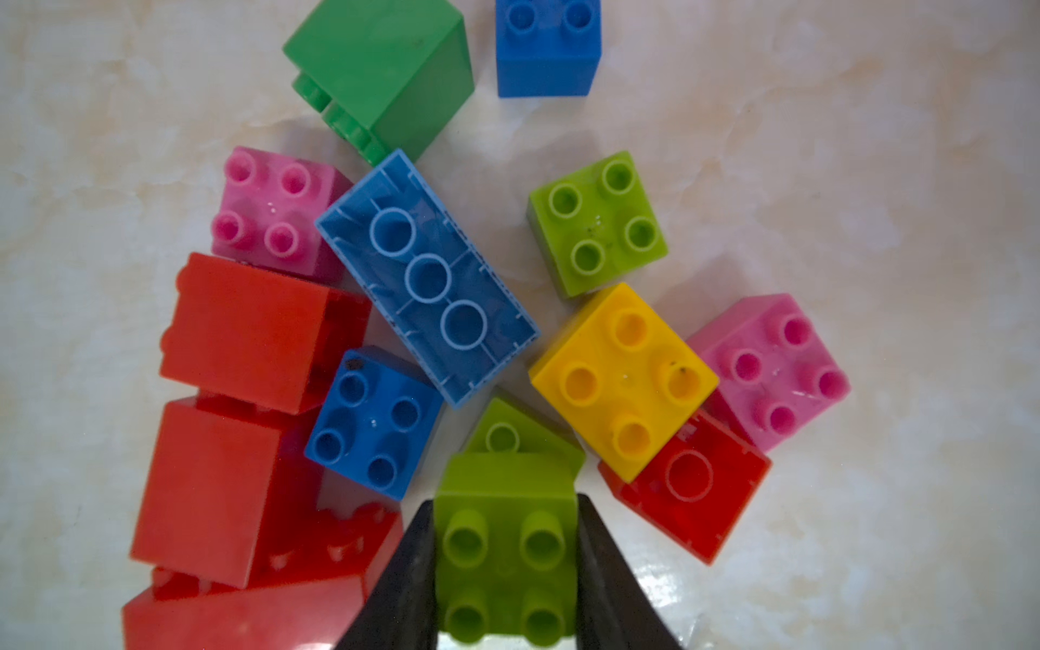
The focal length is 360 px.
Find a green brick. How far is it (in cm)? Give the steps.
Location: (511, 427)
Endpoints: (480, 419), (579, 470)
Size in pixels = √((579 − 480)² + (470 − 419)²) = 111 px
Real size ≈ 3.4 cm
Depth = focal length × real size ÷ size in pixels = 360 × 3.4 ÷ 111 = 11.0 cm
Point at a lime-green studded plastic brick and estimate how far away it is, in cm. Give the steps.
Location: (590, 215)
Endpoints: (541, 248), (648, 202)
Size in pixels = √((648 − 541)² + (248 − 202)²) = 116 px
Real size ≈ 3.3 cm
Depth = focal length × real size ÷ size in pixels = 360 × 3.3 ÷ 116 = 10.2 cm
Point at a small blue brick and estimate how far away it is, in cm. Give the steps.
Location: (449, 307)
Endpoints: (354, 185), (498, 371)
Size in pixels = √((498 − 354)² + (371 − 185)²) = 235 px
Real size ≈ 6.3 cm
Depth = focal length × real size ÷ size in pixels = 360 × 6.3 ÷ 235 = 9.7 cm
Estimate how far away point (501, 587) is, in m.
0.080
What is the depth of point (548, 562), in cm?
7.8
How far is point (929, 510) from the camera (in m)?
0.120
